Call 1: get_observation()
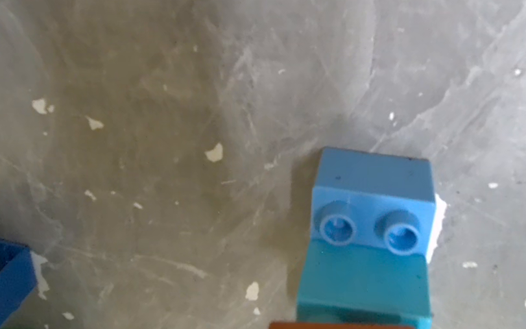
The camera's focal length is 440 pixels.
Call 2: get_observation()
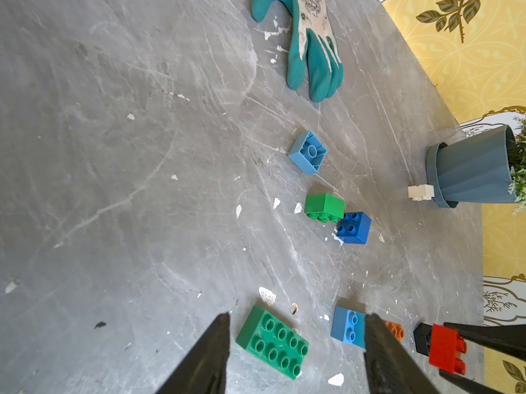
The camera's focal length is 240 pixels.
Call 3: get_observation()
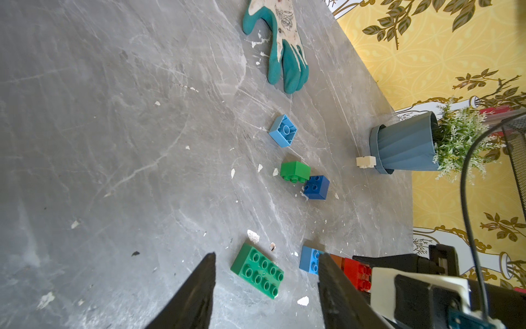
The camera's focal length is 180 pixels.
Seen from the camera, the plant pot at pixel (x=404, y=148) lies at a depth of 0.443 m.
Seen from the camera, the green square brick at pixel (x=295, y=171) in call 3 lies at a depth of 0.257 m.
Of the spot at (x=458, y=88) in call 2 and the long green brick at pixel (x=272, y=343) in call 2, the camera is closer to the long green brick at pixel (x=272, y=343) in call 2.
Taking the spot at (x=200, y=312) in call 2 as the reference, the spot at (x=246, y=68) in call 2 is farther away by 0.045 m.
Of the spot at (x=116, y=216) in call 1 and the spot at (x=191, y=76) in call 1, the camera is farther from the spot at (x=116, y=216) in call 1.
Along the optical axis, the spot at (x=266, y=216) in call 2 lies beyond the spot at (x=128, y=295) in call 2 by 0.064 m.
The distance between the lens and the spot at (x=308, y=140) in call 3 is 0.334 m.
